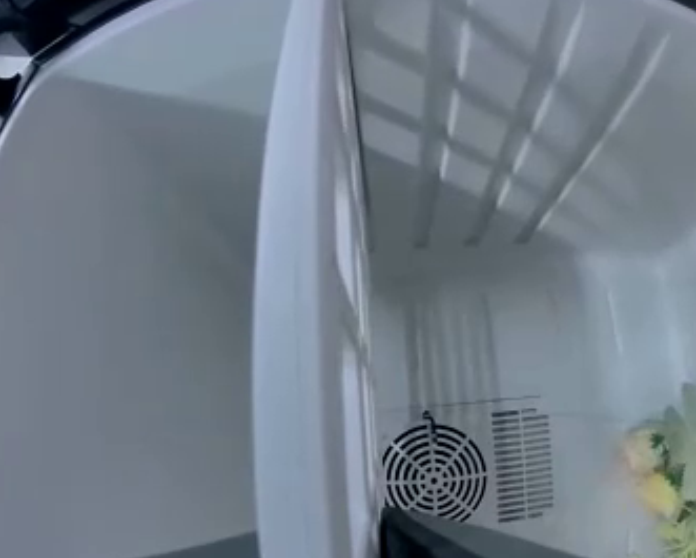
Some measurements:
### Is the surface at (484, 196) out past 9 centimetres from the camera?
yes

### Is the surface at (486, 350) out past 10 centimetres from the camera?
yes

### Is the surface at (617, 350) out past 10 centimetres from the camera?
yes

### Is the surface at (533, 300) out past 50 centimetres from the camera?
no

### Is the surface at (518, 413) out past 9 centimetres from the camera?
yes

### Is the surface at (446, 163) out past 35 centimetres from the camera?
no

